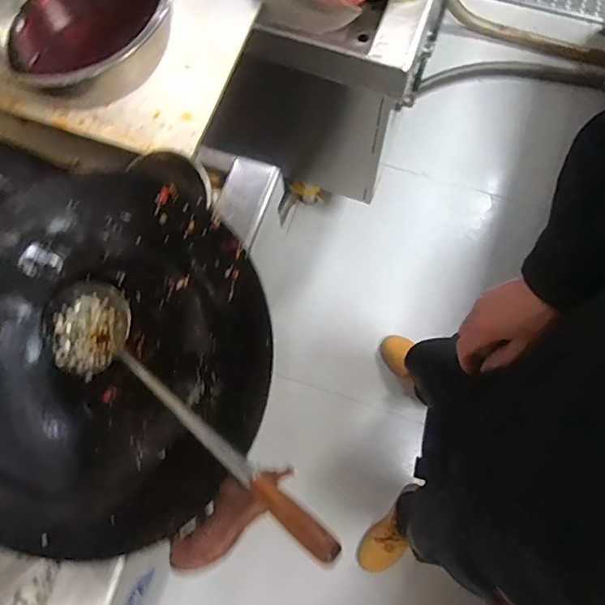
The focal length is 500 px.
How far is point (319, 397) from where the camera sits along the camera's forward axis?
1.514 meters

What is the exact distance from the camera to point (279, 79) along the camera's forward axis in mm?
1218

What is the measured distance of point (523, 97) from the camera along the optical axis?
1657 millimetres

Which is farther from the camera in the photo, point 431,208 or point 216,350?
point 431,208

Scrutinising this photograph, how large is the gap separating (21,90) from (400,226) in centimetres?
114.7

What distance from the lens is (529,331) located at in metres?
0.459

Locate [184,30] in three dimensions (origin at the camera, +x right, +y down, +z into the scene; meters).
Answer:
(-0.207, -0.476, 0.869)

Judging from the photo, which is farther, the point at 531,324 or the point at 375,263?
the point at 375,263

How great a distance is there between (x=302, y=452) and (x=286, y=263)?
0.579m

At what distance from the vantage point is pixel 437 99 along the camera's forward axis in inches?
64.93

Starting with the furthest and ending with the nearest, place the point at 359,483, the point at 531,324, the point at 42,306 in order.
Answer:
the point at 359,483 → the point at 42,306 → the point at 531,324

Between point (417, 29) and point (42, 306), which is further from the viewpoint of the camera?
point (417, 29)

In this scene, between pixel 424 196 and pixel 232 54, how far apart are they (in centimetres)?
94.9

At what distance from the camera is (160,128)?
850 millimetres

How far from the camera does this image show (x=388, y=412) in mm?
1523

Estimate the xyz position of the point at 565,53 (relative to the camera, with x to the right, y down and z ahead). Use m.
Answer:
(0.910, -0.859, 1.716)

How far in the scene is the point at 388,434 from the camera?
59.87 inches

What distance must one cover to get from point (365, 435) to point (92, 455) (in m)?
1.014

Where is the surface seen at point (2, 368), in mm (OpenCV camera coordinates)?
(-399, 88, 659)

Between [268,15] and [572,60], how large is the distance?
1321mm

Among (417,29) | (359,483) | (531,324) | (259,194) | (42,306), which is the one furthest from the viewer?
(359,483)

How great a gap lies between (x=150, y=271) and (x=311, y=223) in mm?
931

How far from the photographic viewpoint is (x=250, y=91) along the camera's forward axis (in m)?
1.261
